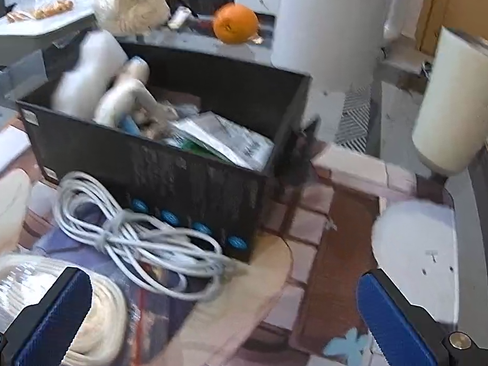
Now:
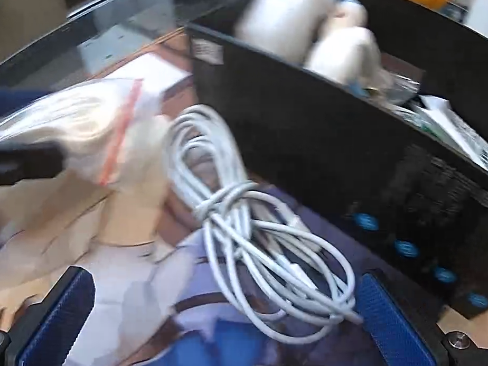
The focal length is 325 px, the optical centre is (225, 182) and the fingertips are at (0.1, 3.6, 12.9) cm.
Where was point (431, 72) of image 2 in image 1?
[209, 96]
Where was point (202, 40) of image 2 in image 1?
[26, 111]
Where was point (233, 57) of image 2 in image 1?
[42, 119]
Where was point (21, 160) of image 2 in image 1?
out of view
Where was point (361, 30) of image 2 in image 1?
[132, 82]
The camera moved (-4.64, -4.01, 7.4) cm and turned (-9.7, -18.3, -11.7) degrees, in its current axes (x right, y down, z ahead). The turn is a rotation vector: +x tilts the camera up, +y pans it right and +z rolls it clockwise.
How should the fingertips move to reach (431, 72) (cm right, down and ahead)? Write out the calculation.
Match in image 1: (209, 96)
Lens distortion: too large to triangulate
Depth ≈ 16.6 cm
Right of the camera ≈ 13.0 cm
Down from the camera ≈ -6.9 cm
From the fingertips = (right, down, depth) - fingertips = (13.0, -6.9, 16.6) - (0.1, 3.6, 12.9) = (12.9, -10.5, 3.7) cm
Would the fingertips close on that exact spot? no
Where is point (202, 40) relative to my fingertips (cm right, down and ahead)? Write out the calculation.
Match in image 1: (26, 111)
Lens distortion: too large to triangulate
Depth ≈ 13.1 cm
Right of the camera ≈ -1.0 cm
Down from the camera ≈ -6.1 cm
From the fingertips = (right, down, depth) - fingertips = (-1.0, -6.1, 13.1) - (0.1, 3.6, 12.9) = (-1.1, -9.7, 0.2) cm
Would the fingertips close on that exact spot? no
